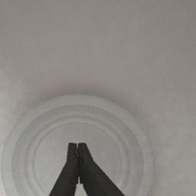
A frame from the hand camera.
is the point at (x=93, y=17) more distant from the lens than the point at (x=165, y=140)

No

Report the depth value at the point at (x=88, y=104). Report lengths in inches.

Approximately 9.9 inches

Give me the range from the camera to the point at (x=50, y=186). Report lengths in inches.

Approximately 10.8 inches

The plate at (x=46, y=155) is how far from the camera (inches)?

Approximately 10.4 inches

